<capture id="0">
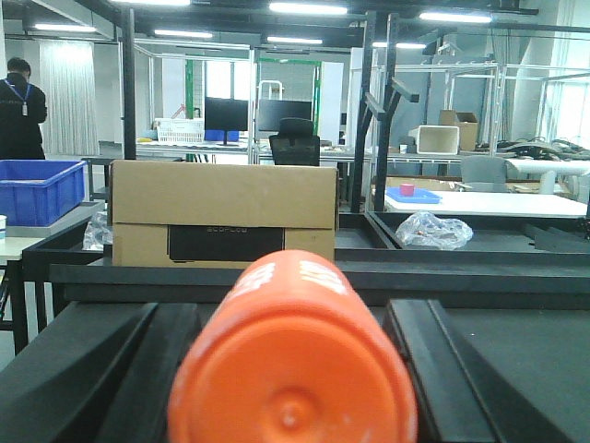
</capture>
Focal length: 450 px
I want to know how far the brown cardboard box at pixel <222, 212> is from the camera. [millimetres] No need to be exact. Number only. 923
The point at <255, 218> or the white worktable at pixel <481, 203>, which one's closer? point at <255, 218>
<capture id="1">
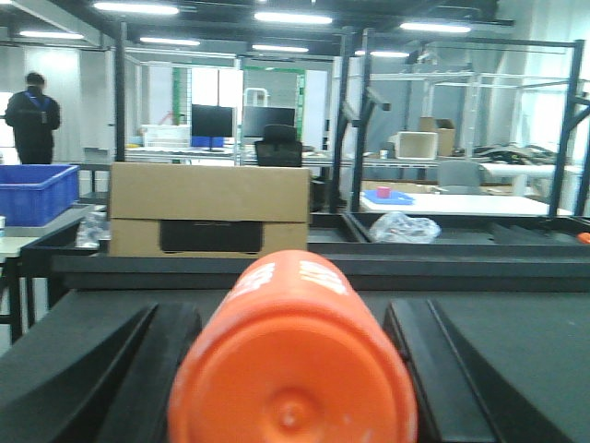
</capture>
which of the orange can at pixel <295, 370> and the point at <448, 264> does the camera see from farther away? point at <448, 264>
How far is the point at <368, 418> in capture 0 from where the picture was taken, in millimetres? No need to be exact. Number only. 75
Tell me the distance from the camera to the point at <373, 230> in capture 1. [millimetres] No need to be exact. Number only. 1766
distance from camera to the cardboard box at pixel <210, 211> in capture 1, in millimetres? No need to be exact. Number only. 1020
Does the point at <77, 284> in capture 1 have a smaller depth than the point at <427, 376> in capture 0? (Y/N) N
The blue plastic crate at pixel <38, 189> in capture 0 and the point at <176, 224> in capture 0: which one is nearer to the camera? point at <176, 224> in capture 0
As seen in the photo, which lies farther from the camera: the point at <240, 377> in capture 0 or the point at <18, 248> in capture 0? point at <18, 248> in capture 0
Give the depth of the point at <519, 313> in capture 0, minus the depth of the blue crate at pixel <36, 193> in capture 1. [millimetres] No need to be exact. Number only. -503
